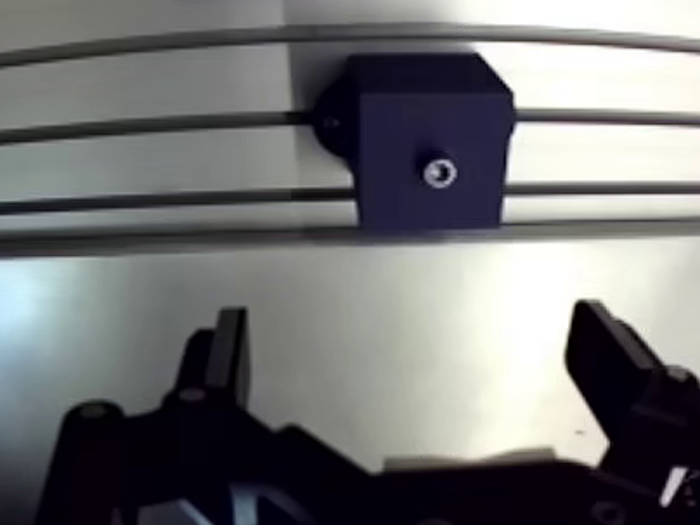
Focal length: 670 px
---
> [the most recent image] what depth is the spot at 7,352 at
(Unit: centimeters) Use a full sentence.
The camera sees the spot at 7,352 at a depth of 45 cm.
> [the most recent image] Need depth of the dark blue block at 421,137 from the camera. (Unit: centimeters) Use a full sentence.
Relative to the camera, the dark blue block at 421,137 sits at a depth of 31 cm.
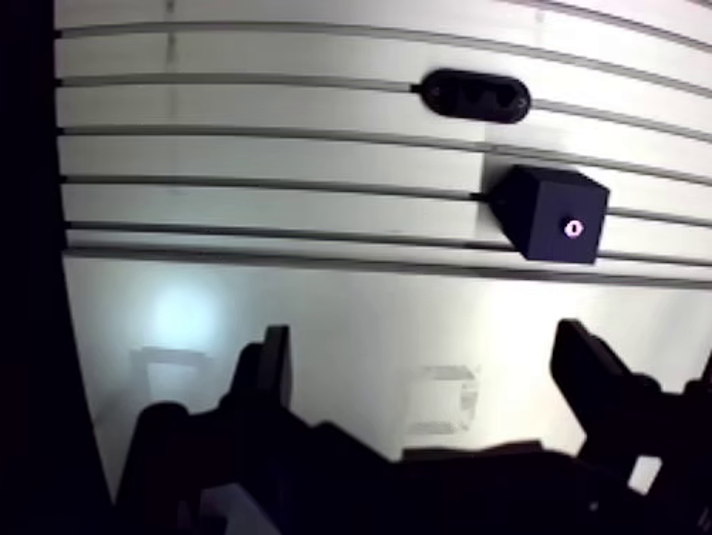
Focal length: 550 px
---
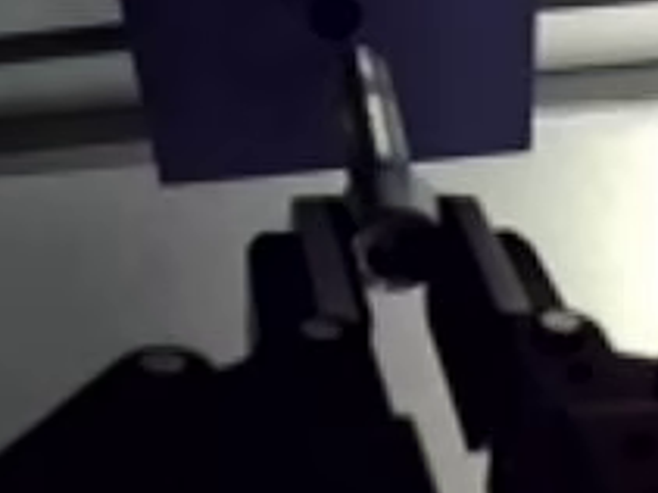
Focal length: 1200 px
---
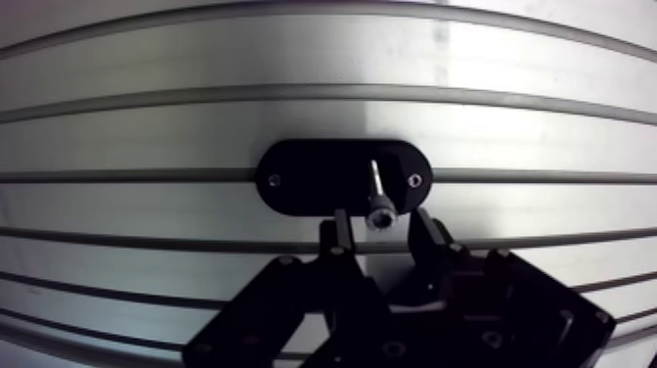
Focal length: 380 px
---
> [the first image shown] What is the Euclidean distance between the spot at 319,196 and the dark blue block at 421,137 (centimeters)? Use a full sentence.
The spot at 319,196 and the dark blue block at 421,137 are 11 cm apart.
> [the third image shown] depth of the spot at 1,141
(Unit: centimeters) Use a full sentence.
Along the camera's viewing axis, the spot at 1,141 is 31 cm out.
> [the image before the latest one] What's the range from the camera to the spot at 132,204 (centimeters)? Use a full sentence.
The estimated depth of the spot at 132,204 from the camera is 33 cm.
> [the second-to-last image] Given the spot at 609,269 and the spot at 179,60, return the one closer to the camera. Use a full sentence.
Comparing how far the spot at 609,269 and the spot at 179,60 are from the camera, the nearer is the spot at 179,60.
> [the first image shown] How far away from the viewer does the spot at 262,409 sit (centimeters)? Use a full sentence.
The photo places the spot at 262,409 at a depth of 49 cm.
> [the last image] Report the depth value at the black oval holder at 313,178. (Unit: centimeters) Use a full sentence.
The black oval holder at 313,178 lies at roughly 22 cm from the camera.
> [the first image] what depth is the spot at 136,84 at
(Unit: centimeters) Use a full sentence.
The photo places the spot at 136,84 at a depth of 36 cm.
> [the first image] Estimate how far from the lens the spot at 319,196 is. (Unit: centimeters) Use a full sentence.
The estimated depth of the spot at 319,196 from the camera is 41 cm.
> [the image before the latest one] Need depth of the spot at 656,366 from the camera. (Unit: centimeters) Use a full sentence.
From the lens, the spot at 656,366 is about 14 cm away.
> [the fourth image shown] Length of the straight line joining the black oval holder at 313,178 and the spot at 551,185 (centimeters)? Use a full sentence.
The distance of the black oval holder at 313,178 from the spot at 551,185 is about 17 cm.
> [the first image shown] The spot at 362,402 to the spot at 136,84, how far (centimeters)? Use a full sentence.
The actual distance between the spot at 362,402 and the spot at 136,84 is close to 28 cm.
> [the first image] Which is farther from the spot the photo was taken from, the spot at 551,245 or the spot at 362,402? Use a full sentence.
When the spot at 551,245 and the spot at 362,402 are compared by camera distance, the farther is the spot at 362,402.
